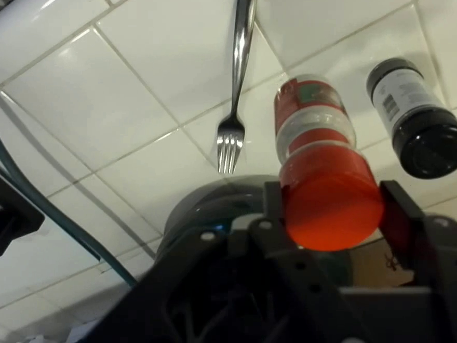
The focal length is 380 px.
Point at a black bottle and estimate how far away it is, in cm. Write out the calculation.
Position in the image: (417, 117)
Edges: (390, 136), (439, 100)
Apparent size = √((439 - 390)² + (136 - 100)²) = 61 px
Actual size ≈ 4.0 cm
Depth = focal length · actual size / apparent size = 380 · 4.0 / 61 = 24.9 cm
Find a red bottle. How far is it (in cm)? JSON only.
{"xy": [318, 124], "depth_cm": 18.6}
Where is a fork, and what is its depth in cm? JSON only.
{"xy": [240, 57], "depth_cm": 30.4}
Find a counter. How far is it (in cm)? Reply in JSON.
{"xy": [163, 30], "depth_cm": 29.9}
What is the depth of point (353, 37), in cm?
30.3
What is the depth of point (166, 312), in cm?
8.7
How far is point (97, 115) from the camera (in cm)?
34.7
